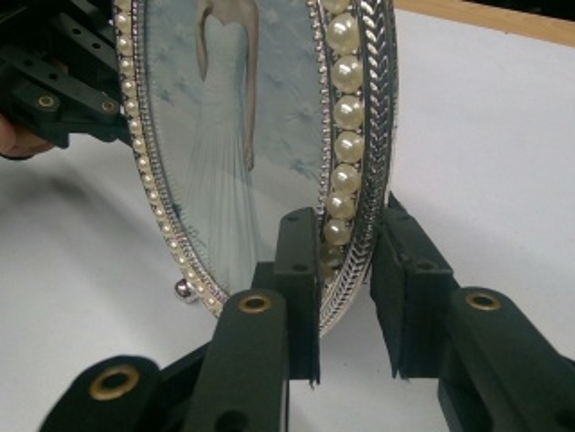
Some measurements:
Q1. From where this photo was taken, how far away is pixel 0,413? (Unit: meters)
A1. 0.17

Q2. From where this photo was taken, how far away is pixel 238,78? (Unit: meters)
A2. 0.13

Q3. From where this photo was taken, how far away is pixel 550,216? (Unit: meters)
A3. 0.20

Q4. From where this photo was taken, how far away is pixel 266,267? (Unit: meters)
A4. 0.09

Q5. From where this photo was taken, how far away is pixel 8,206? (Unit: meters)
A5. 0.27

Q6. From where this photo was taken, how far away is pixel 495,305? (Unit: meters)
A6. 0.07

